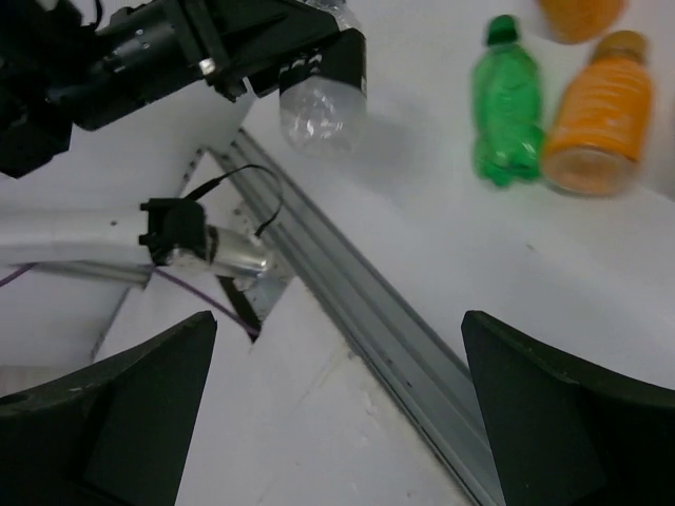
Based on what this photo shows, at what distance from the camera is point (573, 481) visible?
0.260ft

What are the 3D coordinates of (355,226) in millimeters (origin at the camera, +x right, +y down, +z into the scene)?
(16, -36, 500)

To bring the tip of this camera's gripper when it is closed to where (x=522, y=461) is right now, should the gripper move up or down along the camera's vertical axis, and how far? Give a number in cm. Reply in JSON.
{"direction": "down", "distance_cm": 2.7}

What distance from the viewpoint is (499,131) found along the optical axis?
0.363 m

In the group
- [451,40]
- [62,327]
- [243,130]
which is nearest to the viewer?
[451,40]

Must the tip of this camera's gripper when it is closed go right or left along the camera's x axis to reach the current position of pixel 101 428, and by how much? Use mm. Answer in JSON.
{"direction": "left", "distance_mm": 45}

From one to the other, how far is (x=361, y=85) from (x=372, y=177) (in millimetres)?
227

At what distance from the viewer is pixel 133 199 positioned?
2.810 feet

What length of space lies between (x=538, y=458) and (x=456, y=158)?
14.61 inches

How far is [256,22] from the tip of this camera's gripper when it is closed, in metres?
0.212

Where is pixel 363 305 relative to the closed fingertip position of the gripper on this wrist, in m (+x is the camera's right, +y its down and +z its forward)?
(0.025, 0.032, 0.316)

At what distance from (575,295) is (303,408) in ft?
1.048

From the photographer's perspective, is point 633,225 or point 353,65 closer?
point 353,65

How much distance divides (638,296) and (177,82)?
1.205 ft

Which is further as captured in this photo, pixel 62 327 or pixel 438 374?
pixel 62 327

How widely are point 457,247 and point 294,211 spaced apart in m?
0.258

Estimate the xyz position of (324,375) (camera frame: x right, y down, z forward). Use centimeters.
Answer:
(-2.1, 13.8, 47.7)

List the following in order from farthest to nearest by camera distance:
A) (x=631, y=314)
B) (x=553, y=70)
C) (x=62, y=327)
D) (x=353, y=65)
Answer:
(x=62, y=327) > (x=553, y=70) > (x=631, y=314) > (x=353, y=65)

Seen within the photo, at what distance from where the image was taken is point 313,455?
0.463m

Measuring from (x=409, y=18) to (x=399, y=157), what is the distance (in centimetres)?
19.0

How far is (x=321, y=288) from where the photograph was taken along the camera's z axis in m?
0.514

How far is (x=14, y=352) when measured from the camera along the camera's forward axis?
0.893 meters

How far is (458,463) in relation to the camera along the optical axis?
355 millimetres

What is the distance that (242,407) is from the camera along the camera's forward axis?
0.566 m

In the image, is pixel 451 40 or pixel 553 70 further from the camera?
pixel 451 40

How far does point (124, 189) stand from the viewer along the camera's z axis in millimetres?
834

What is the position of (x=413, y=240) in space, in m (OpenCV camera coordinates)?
(0.075, -0.016, 0.439)
